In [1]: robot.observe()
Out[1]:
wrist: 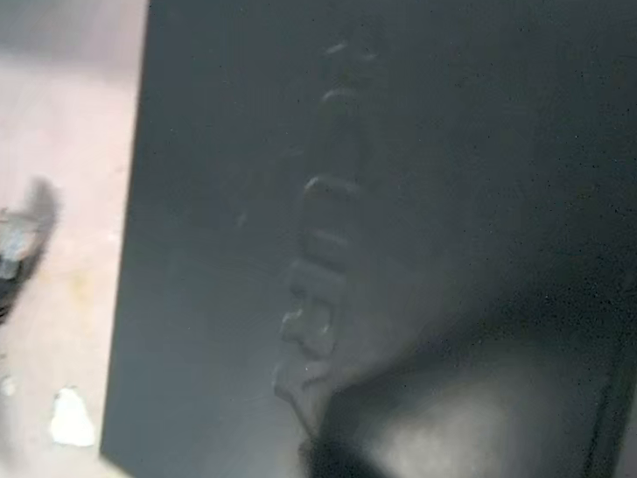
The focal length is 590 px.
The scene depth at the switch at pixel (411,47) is 9 centimeters.
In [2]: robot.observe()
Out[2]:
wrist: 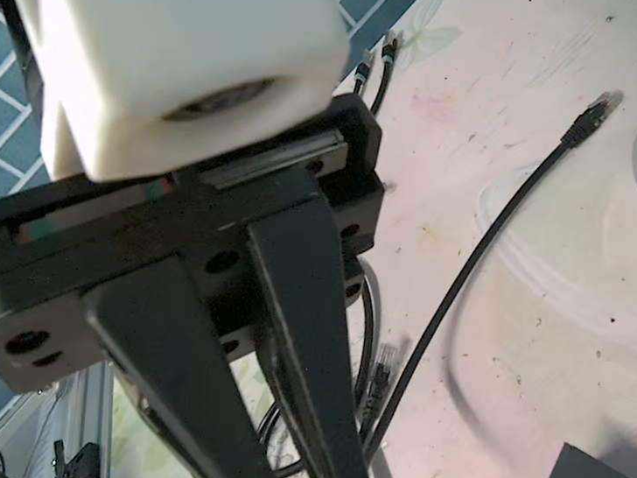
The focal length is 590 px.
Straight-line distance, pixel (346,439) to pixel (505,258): 29 centimeters.
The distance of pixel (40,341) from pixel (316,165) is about 6 centimeters.
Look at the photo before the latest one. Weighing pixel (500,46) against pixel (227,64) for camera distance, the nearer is pixel (500,46).
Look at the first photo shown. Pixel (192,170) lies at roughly 12 centimeters from the camera.
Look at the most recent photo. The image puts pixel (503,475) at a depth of 32 centimeters.
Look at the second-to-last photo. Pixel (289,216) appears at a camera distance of 10 centimeters.
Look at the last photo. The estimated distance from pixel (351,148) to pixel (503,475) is 24 centimeters.
